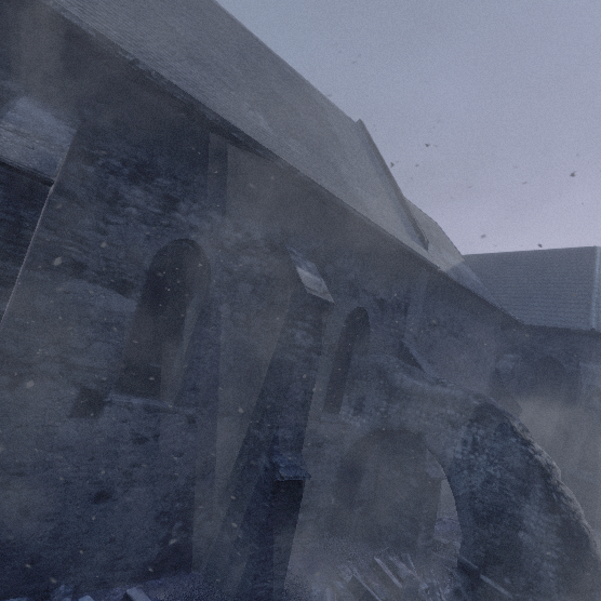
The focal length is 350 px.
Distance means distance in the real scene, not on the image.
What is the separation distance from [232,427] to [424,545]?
16.9 ft

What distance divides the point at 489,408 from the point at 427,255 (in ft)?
16.0

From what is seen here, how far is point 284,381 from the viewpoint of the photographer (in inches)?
220

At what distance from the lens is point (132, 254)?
508 centimetres

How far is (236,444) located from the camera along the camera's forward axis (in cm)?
613

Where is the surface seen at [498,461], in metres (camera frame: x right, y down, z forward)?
(3.01, 2.43, 5.33)

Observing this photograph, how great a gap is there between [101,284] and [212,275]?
170 centimetres

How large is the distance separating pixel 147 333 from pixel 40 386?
1.58 metres

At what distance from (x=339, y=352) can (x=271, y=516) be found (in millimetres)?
3998

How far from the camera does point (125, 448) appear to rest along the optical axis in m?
5.09

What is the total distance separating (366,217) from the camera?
24.7 ft

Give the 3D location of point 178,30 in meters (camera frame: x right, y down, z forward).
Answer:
(-2.45, -5.43, 6.89)

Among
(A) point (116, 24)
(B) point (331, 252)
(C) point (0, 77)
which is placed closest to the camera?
(C) point (0, 77)

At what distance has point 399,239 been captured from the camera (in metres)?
8.53

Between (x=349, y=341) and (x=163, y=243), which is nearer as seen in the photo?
(x=163, y=243)

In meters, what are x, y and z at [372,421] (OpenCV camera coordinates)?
(1.55, 2.60, 7.52)

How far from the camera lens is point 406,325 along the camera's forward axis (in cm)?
936

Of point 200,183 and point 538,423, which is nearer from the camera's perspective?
point 200,183

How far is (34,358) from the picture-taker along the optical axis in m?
4.38

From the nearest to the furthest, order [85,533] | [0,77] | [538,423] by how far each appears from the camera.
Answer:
[0,77]
[85,533]
[538,423]

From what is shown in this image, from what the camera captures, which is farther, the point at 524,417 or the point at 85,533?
the point at 524,417

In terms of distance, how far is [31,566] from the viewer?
4.42 m

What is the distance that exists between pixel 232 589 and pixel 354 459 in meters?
3.69
